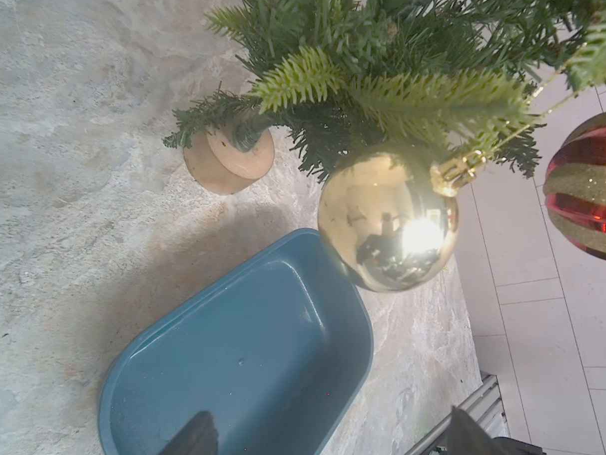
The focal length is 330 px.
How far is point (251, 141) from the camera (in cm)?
31.3
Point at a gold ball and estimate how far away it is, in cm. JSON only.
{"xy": [385, 220], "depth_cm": 12.0}
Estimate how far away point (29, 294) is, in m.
0.224
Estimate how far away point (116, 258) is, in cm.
26.6
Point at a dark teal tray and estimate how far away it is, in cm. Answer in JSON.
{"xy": [259, 353], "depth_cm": 33.6}
